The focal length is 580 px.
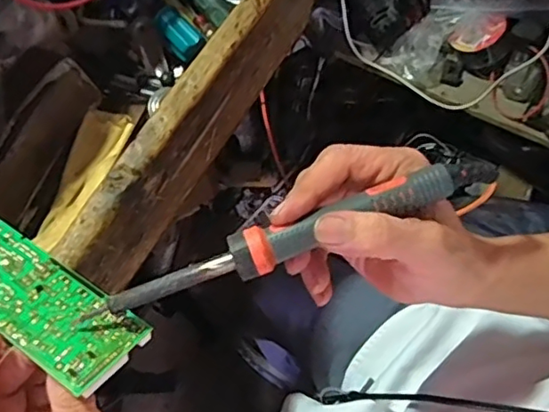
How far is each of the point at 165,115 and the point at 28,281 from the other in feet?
0.468

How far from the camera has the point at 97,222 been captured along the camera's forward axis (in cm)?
37.2

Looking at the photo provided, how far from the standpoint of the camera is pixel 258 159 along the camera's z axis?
3.308 feet

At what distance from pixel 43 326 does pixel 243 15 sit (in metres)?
0.261

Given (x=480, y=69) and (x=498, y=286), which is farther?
(x=480, y=69)

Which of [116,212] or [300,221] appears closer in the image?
[300,221]

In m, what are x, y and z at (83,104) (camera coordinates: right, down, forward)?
(-0.163, -0.086, 0.488)

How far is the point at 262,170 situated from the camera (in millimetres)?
1010

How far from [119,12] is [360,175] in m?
0.344

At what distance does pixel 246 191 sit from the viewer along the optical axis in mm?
1125

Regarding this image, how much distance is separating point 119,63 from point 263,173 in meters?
0.499

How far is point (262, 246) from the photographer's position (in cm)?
30.5

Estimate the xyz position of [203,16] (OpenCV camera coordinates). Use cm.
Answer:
(-6.4, -17.0, 52.2)

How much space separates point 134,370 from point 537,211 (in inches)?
28.38

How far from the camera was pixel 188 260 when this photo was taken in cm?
107.9

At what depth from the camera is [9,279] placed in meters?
0.338

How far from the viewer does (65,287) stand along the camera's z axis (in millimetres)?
338

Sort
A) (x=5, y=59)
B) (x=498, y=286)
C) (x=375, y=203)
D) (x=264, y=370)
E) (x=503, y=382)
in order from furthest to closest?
(x=264, y=370)
(x=5, y=59)
(x=503, y=382)
(x=498, y=286)
(x=375, y=203)

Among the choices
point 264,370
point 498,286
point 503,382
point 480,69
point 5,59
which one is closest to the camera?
point 498,286

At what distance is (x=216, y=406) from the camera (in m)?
1.029

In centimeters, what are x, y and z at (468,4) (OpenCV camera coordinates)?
(24.5, -25.7, 75.8)

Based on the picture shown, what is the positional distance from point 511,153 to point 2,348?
0.867 m

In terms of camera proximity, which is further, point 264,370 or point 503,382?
point 264,370
